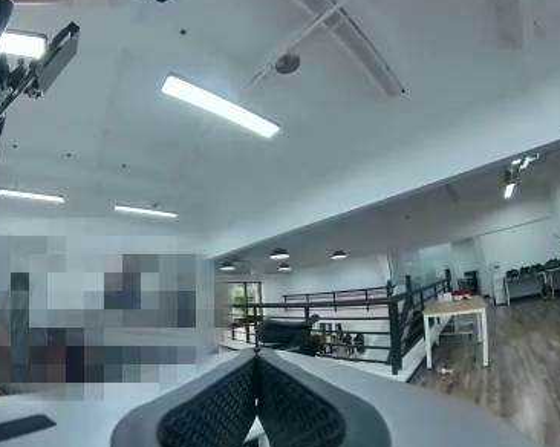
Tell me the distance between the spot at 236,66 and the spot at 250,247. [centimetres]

Approx. 324.0 centimetres.

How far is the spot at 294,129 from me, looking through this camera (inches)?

Approx. 136.5 inches.

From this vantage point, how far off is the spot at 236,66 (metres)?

Approx. 2.353 metres.

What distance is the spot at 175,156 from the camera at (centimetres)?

Approx. 390.5 centimetres.

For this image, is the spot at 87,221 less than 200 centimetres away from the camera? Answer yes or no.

No.

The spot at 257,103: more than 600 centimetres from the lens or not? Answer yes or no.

No.

